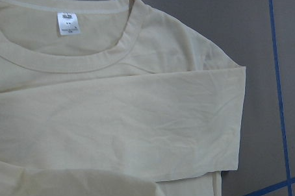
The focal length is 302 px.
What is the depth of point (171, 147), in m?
0.381
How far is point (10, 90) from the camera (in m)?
0.286
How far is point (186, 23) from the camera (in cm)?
42.0
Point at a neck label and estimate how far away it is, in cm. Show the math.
Position in the image: (68, 23)
Opposite edges: (66, 12), (70, 34)
Apparent span = √((70 − 66)² + (34 − 12)²) = 22 px
Physical span ≈ 2.4 cm
Distance from the camera = focal length × physical span / apparent span = 302 × 2.4 / 22 = 32.9 cm
